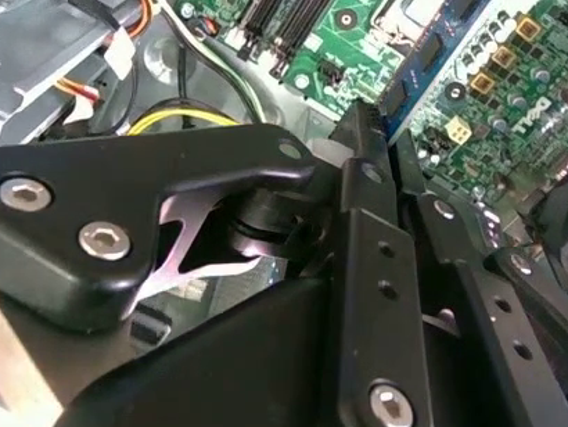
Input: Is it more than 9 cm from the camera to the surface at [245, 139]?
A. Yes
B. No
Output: A.
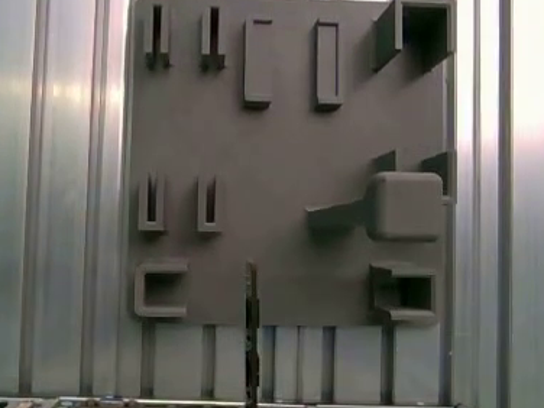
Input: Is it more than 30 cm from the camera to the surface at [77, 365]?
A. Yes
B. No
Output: A.
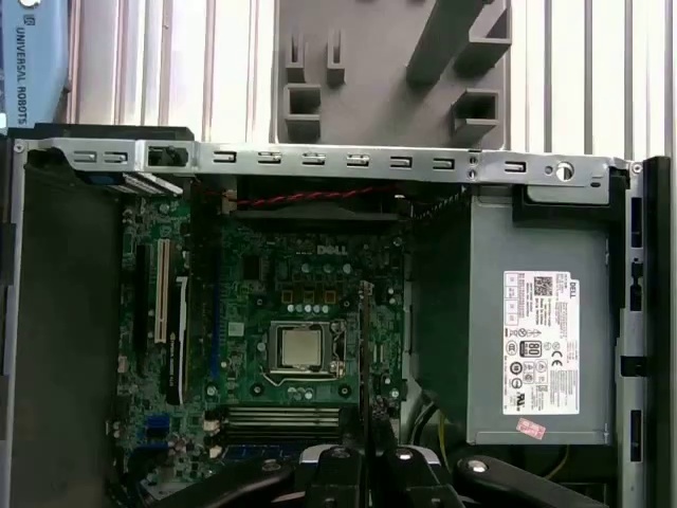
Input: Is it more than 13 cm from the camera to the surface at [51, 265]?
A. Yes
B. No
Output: A.
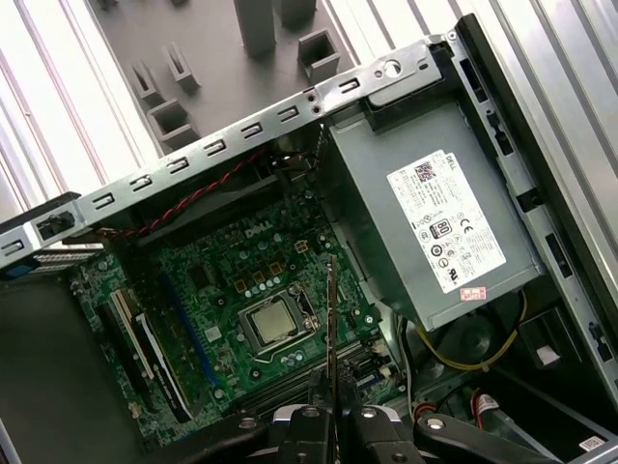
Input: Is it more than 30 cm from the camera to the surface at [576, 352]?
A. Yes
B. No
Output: B.
